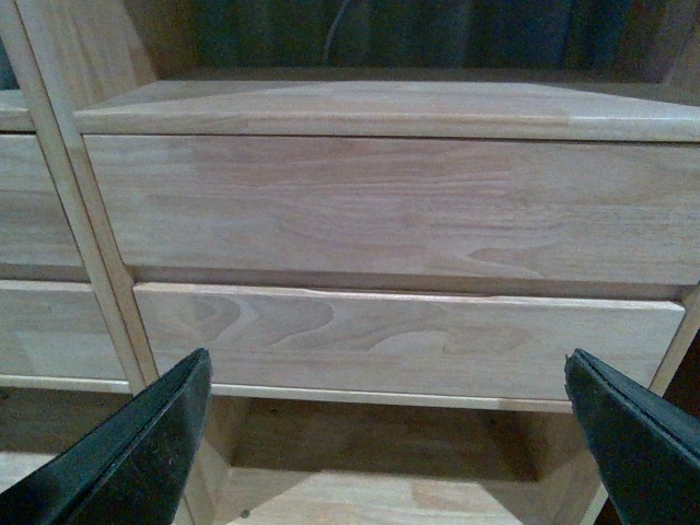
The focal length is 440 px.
Need the farther of pixel [493, 223] and the wooden floor at [361, 481] from the camera. wooden floor at [361, 481]
Estimate how far from the lens pixel [190, 424] is. Answer in centimeters. Digits only. 8.9
What's the camera's distance to pixel [0, 221] (centimeters)? Digits only. 41.7
Give the depth of pixel [60, 136] relative to the camera. Answer in centimeters. Digits only. 36.5
Out of pixel [339, 348] and pixel [646, 114], which is closer in? pixel [646, 114]
Pixel [672, 356] is how far from the camera (centimeters)? Digits only. 44.6
Please estimate how far the wooden floor at [361, 481] lies from pixel [646, 114]. Answer in centimeters. Digits only. 68.6
